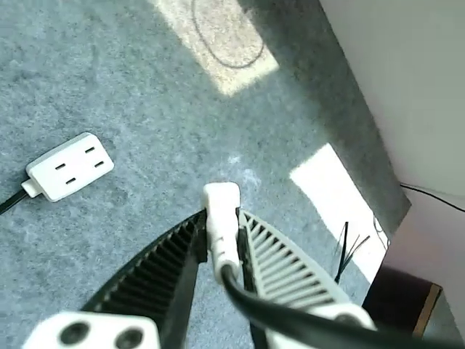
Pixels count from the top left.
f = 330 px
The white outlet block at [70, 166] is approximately 3.2 cm in width.
